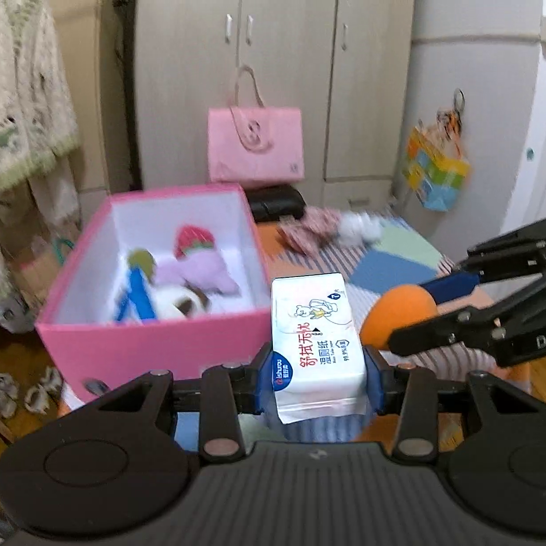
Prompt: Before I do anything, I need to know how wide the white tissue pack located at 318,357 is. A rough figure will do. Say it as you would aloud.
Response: Forty millimetres

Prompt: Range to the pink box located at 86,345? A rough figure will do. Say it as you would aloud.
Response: Two hundred four millimetres

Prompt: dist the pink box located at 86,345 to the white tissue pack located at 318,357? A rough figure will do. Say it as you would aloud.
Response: One hundred eighty-six millimetres

